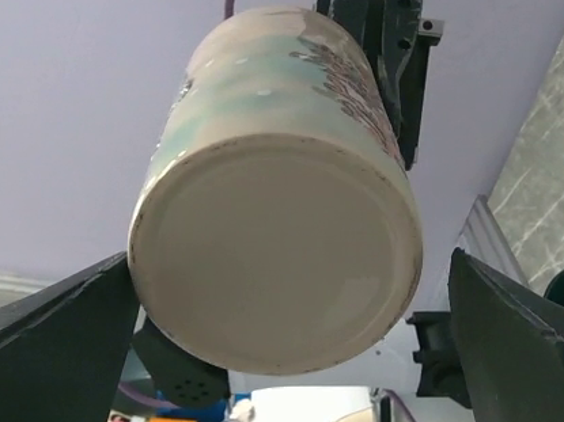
[request] How close are the fingertips to the beige cup, distance-wise?
[reply] 2.3 centimeters
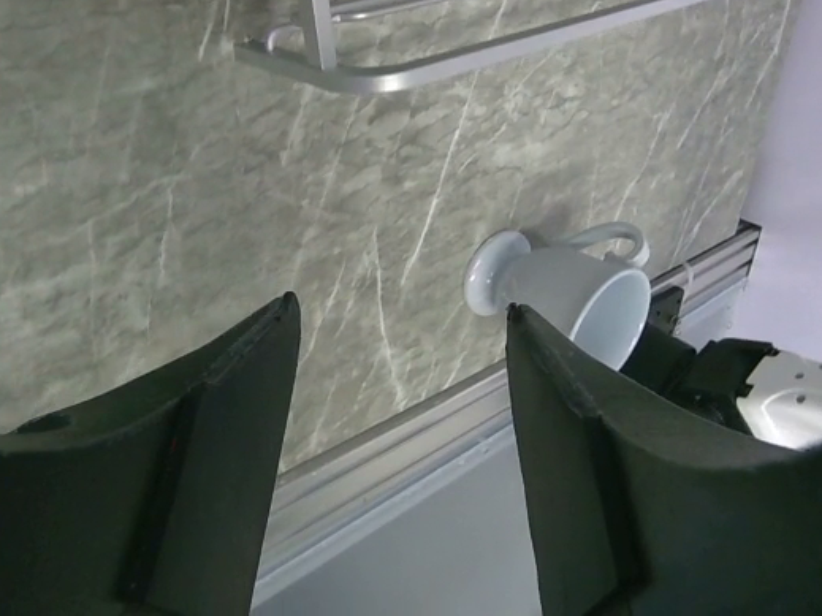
[request] How close are the fingertips to the handle, distance-wise?
A: 28.6 centimeters
B: 127.9 centimeters
C: 60.5 centimeters
D: 270.6 centimeters
[reply] A: 28.6 centimeters
